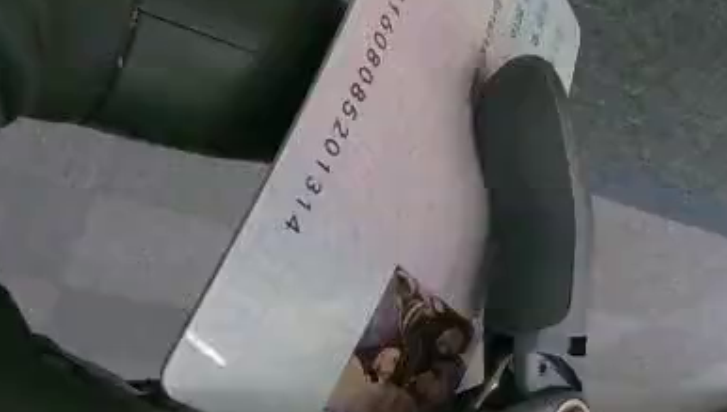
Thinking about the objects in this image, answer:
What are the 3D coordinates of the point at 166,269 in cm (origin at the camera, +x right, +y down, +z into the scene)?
(-47.4, 16.2, 213.4)

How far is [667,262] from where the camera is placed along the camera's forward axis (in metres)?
2.04

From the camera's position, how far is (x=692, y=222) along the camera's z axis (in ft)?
6.07

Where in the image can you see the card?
(377,174)

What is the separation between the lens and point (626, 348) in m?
2.63

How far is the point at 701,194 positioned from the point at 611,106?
418 mm

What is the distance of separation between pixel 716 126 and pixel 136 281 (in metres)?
1.46

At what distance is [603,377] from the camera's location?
2902mm

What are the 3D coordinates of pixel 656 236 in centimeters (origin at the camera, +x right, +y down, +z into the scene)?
(72.1, 7.2, 192.2)

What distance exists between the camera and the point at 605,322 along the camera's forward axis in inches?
95.59

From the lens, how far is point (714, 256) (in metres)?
2.01

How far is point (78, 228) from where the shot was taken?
6.426 feet

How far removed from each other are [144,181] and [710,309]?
5.282 feet

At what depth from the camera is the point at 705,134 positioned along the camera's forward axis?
1.53 metres
